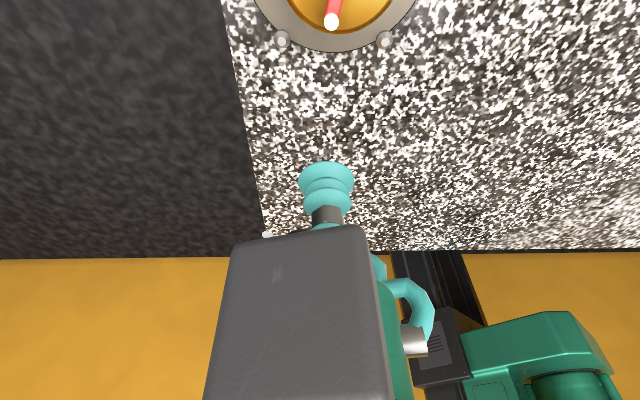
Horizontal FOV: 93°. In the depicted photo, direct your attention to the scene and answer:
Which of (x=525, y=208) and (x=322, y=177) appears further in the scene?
(x=525, y=208)

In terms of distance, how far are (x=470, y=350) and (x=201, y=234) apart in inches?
61.23

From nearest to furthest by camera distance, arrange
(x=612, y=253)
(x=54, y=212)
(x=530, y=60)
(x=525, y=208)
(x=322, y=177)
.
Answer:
(x=322, y=177), (x=530, y=60), (x=525, y=208), (x=54, y=212), (x=612, y=253)

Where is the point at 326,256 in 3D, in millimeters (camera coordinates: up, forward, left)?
(-12, 63, -1)

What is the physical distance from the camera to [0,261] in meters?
1.991

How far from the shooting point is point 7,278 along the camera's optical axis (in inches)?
75.32

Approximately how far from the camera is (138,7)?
94.7 cm

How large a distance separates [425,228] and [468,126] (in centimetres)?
16.7

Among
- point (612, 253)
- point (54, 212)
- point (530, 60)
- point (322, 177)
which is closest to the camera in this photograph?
point (322, 177)

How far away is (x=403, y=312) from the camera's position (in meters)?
0.911

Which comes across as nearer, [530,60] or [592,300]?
[530,60]

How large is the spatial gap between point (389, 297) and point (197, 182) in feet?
5.139

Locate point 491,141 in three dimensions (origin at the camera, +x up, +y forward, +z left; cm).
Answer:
(6.0, 31.3, -17.6)

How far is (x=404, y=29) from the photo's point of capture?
231 mm

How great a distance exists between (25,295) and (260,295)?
256.8cm

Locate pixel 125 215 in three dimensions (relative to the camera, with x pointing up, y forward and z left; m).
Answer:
(-0.086, 1.695, 1.079)

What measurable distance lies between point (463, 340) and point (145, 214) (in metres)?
1.642

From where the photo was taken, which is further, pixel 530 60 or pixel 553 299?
pixel 553 299

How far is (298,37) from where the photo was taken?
221 millimetres

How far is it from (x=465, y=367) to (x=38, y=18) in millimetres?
1579

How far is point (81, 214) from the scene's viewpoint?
66.13 inches

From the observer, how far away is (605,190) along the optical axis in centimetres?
37.3

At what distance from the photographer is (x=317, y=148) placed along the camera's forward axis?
0.314 meters
